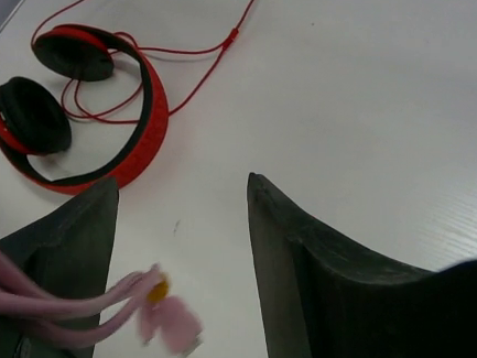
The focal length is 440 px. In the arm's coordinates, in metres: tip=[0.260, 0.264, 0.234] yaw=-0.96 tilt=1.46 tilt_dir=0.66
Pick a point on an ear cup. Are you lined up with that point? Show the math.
Ear cup: pixel (34, 118)
Where the gripper would land if lowered straight down: (309, 301)
Error right in the image: about -0.227 m
Error up in the image: about 0.177 m
Image right, in the arm's axes = (cos(yaw), sin(yaw)) = (cos(-0.96), sin(-0.96)) = (0.574, -0.819)
Image up, in the arm's axes = (-sin(yaw), cos(yaw)) = (0.819, 0.574)
Move = error right * image right + error up * image up = -0.227 * (0.574, -0.819) + 0.177 * (0.819, 0.574) = (0.015, 0.288) m
New position = tip + move = (0.260, 0.264) + (0.015, 0.288) = (0.275, 0.552) m
Length of the move = sqrt(0.015^2 + 0.288^2) = 0.288 m
Lined up (within 0.02 m)? 0.288 >= 0.02, so no
